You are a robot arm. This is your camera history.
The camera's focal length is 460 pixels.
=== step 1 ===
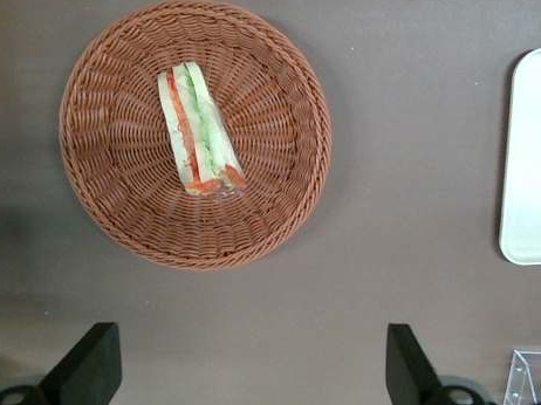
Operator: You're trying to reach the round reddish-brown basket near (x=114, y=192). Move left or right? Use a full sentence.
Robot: Measured against the claw, the round reddish-brown basket near (x=114, y=192) lies left.
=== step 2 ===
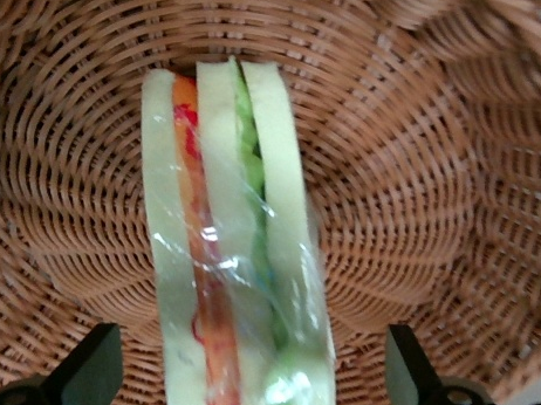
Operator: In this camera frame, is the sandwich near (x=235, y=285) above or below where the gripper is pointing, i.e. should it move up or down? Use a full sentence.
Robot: In the wrist camera image, pointing straight at the sandwich near (x=235, y=285) requires the gripper to move up.
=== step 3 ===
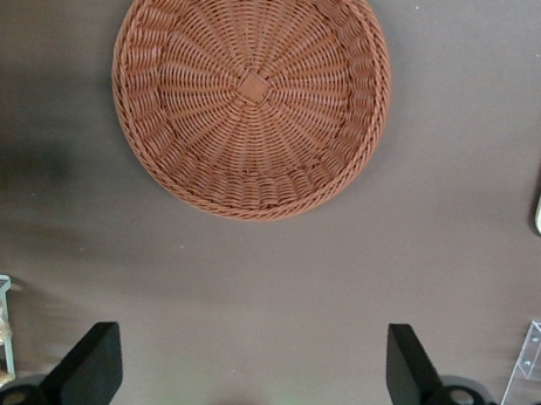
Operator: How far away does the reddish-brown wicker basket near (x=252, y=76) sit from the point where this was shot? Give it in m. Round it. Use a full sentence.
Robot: The reddish-brown wicker basket near (x=252, y=76) sits 0.51 meters from the camera.
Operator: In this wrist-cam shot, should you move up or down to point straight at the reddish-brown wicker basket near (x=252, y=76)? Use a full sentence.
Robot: In this camera frame, the fingers aim at the reddish-brown wicker basket near (x=252, y=76) once they move up.
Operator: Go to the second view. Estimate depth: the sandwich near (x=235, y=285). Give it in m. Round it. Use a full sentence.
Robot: From where the picture was taken, the sandwich near (x=235, y=285) is about 0.14 meters away.
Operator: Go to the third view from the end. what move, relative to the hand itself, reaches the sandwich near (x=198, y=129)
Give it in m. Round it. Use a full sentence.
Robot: To bring the fingertips to the sandwich near (x=198, y=129), the gripper must move 0.08 meters left, 0.06 meters up and 0.30 meters forward.
